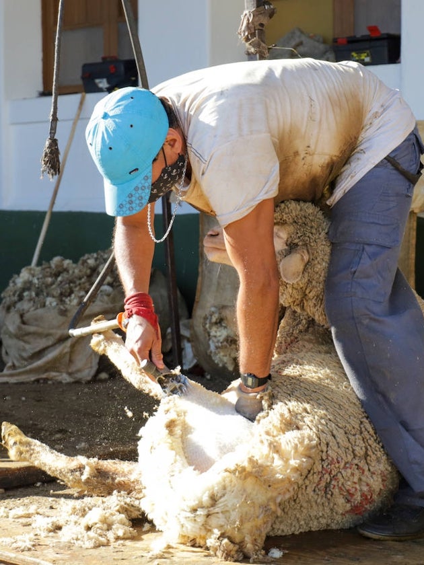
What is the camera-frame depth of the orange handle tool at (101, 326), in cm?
305.5
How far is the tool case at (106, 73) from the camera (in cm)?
652.7
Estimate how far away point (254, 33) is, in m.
3.953
